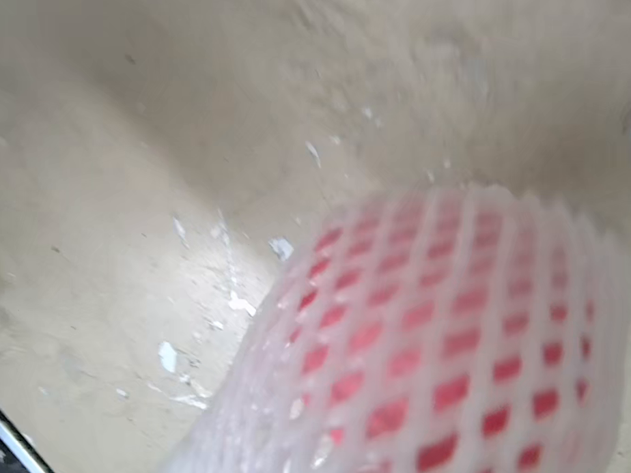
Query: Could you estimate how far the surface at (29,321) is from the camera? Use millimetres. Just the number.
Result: 301
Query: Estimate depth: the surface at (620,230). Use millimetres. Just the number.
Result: 205
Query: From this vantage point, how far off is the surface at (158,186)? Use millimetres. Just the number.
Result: 267
